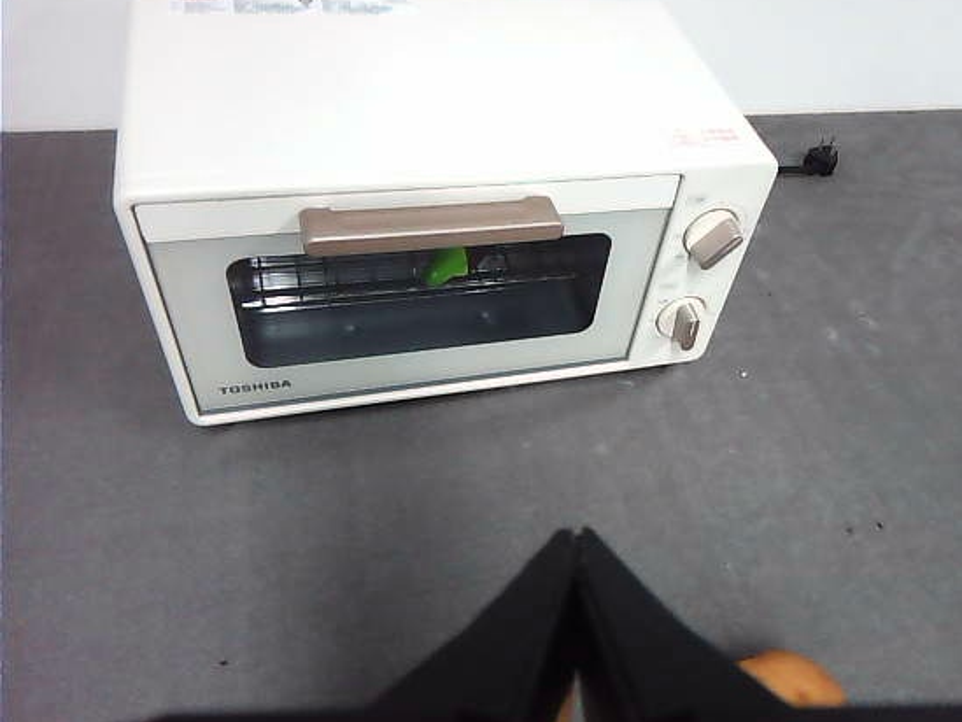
Is the arm lined up on the long dark-purple eggplant, give or take 50 millimetres?
A: No B: Yes
A: No
How much approach distance remains between the fingertips and the long dark-purple eggplant?
A: 381 millimetres B: 718 millimetres C: 1353 millimetres D: 2551 millimetres
A: 381 millimetres
